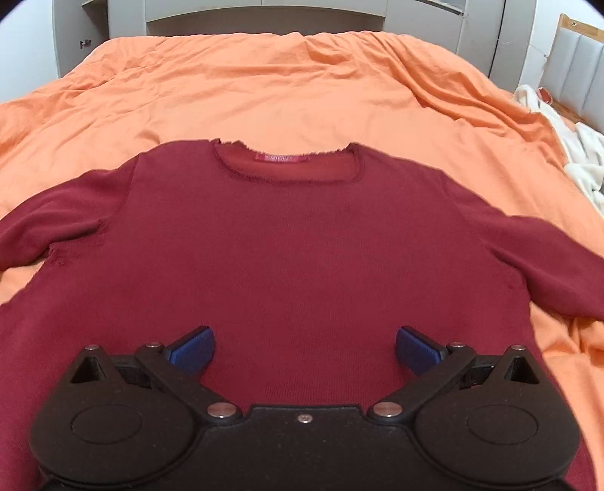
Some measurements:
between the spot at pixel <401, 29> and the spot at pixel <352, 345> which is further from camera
The spot at pixel <401, 29>.

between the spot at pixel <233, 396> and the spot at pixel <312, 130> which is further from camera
The spot at pixel <312, 130>.

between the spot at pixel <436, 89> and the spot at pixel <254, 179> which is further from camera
The spot at pixel <436, 89>.

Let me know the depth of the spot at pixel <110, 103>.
The camera is 486 millimeters from the spot at pixel <110, 103>.

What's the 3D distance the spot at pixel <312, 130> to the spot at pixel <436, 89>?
Around 447 millimeters.

